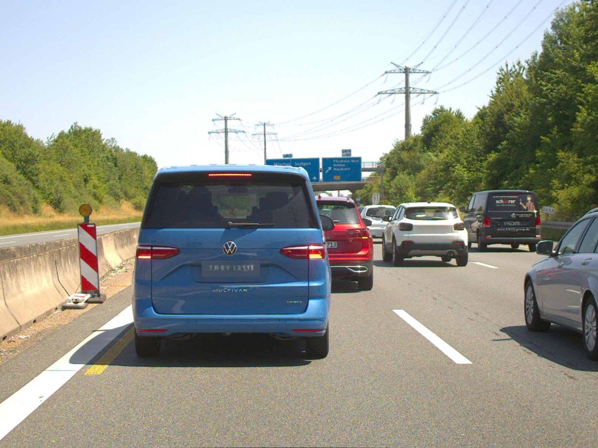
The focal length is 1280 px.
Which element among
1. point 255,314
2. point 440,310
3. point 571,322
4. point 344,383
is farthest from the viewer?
point 440,310

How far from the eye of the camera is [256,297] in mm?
11657

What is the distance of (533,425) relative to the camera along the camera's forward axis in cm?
879

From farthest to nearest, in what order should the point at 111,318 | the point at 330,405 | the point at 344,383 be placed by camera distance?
1. the point at 111,318
2. the point at 344,383
3. the point at 330,405

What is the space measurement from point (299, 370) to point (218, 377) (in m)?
0.78

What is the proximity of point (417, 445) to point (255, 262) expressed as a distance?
12.7 ft

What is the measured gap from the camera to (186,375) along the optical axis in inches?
442

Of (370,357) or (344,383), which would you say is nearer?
(344,383)

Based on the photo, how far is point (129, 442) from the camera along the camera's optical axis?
807 cm

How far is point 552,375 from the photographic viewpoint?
448 inches

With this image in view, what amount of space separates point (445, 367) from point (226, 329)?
2024mm

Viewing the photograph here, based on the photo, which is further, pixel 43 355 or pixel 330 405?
pixel 43 355

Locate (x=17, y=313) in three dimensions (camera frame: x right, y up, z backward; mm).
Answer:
(-3223, -1018, -14621)

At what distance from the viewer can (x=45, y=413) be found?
360 inches

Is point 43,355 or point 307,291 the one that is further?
point 43,355

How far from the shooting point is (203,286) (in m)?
11.7

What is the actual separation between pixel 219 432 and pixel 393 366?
3600mm

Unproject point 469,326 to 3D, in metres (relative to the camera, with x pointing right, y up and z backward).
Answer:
(2.09, -1.25, -15.73)

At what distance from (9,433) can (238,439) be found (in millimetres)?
1529

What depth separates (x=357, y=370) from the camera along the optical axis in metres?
11.6

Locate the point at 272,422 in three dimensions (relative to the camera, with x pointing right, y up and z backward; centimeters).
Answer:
(-18, -135, -873)

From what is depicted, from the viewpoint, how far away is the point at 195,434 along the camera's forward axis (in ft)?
27.8

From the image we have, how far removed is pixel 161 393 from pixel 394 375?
2.27 meters
